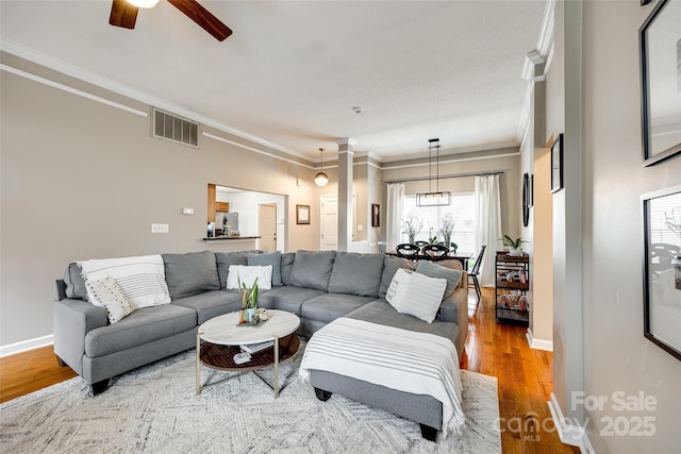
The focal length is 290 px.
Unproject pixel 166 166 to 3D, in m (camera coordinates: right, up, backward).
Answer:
(-2.44, 0.85, -4.07)

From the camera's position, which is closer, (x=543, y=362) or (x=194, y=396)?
(x=194, y=396)

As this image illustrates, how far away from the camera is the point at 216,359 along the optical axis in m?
2.11

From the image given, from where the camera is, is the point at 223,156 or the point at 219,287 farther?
the point at 223,156

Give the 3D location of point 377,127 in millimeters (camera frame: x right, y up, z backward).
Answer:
(628, 1711, -4965)

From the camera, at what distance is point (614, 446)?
4.10 feet

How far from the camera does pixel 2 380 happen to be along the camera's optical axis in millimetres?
2332

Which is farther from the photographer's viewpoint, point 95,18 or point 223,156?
point 223,156

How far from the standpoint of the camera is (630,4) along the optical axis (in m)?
1.16

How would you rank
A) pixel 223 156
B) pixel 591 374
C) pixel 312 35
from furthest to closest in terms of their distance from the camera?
pixel 223 156
pixel 312 35
pixel 591 374

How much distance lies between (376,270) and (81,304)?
2.63 metres

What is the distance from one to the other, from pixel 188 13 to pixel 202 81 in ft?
5.48

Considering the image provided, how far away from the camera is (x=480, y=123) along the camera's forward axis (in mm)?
4754

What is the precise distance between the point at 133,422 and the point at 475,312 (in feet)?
13.4

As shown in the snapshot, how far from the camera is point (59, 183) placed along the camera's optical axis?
3.09 meters

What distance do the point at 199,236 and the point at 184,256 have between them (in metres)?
1.25

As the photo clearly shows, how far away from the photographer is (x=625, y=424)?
117 cm

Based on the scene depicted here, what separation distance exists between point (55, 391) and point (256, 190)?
395 centimetres

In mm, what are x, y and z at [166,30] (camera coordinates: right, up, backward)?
(-1520, 1720, -2537)

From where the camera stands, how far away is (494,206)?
583cm

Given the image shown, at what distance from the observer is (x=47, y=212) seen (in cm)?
301

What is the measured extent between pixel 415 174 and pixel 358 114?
2859 mm

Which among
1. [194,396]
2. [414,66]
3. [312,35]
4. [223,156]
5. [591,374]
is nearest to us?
[591,374]
